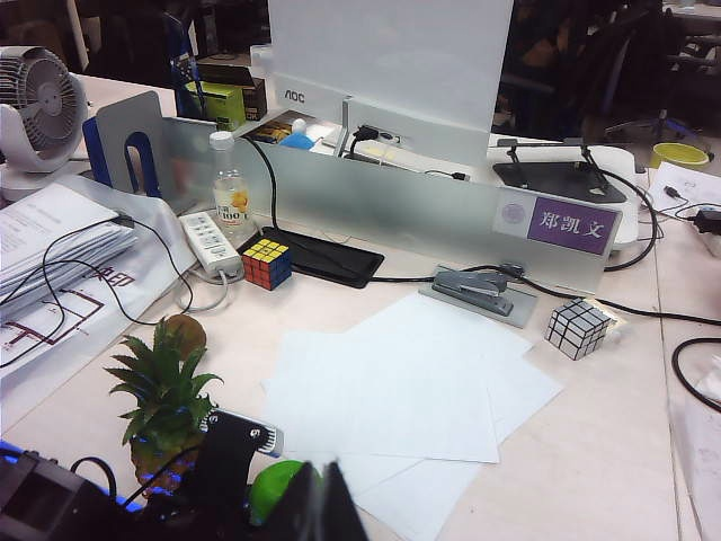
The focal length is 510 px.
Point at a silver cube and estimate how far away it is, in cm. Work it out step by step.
Pixel: (578, 328)
Opposite edges: (553, 311), (601, 344)
Size in pixels = sqrt((601 - 553)^2 + (344 - 311)^2) = 58 px
True size ≈ 8.7 cm
Distance from the camera = focal length * true size / size in pixels = 510 * 8.7 / 58 = 76.5 cm
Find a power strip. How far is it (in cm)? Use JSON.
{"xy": [212, 244], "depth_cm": 91.1}
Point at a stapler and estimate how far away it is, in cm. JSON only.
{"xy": [474, 292], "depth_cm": 85.4}
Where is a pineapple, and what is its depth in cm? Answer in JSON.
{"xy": [165, 395], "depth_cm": 45.5}
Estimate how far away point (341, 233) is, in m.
1.03
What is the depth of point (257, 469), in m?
0.60
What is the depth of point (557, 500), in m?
0.58
